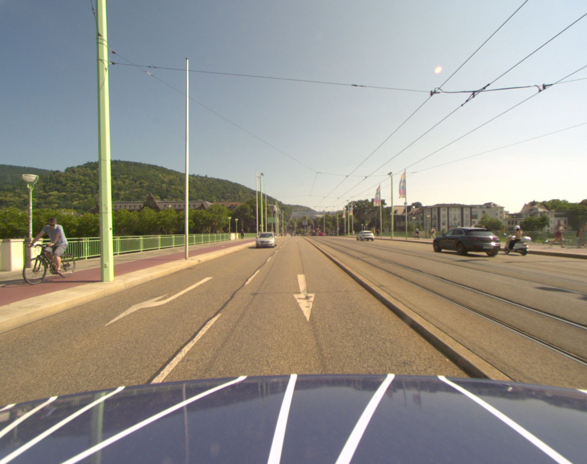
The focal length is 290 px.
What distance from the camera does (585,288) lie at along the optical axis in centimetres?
720

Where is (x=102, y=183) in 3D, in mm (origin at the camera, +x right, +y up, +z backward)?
(-5317, 1354, -7993)

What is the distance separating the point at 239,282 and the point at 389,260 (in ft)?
24.9

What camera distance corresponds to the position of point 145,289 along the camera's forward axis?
868 cm

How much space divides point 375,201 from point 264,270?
44180mm

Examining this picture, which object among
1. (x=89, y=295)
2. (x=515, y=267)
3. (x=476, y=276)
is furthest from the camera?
(x=515, y=267)

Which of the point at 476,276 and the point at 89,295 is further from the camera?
the point at 476,276

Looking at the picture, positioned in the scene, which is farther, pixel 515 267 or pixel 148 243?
pixel 148 243

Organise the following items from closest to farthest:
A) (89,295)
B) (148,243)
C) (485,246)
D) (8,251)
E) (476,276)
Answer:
(89,295) → (476,276) → (8,251) → (485,246) → (148,243)

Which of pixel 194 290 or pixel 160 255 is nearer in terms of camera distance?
pixel 194 290

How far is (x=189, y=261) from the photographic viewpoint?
1415 cm

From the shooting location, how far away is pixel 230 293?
7858 millimetres

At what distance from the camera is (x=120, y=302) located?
23.3ft

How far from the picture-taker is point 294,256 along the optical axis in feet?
59.0

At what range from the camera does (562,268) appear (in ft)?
38.1

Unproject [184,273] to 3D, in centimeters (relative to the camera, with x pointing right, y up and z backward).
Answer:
(-448, -169, -1175)

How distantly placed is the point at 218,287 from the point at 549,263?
14.4m

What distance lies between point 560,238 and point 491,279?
1702 centimetres

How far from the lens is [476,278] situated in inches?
341

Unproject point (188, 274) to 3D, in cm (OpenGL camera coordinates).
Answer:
(-423, -169, -1159)

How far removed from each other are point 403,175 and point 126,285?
127 feet

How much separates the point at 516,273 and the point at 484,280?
216 cm

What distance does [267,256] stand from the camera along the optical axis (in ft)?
60.3
